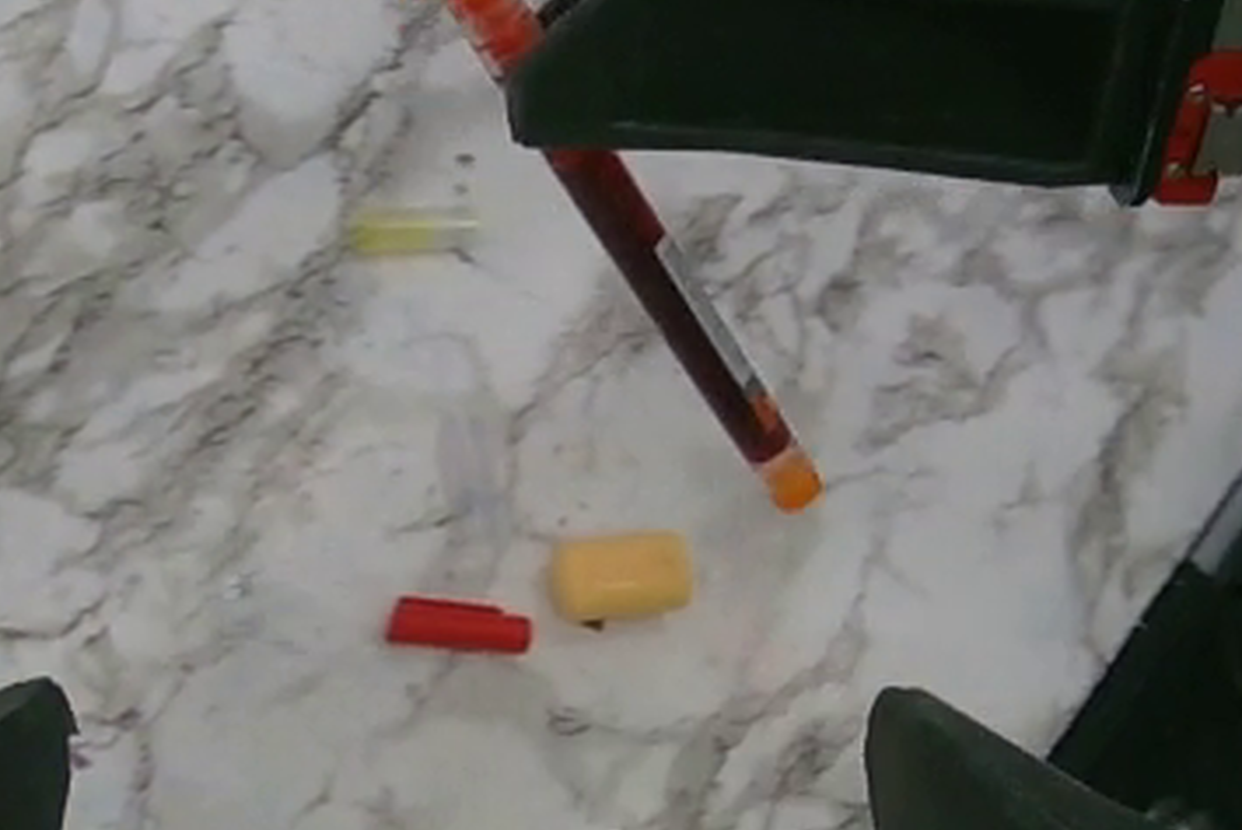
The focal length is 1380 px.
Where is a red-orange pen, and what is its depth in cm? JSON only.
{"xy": [498, 19], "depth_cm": 19.0}
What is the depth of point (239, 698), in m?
0.36
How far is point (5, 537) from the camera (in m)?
0.36
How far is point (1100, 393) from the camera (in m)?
0.51
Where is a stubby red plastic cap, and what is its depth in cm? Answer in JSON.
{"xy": [453, 625], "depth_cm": 38.3}
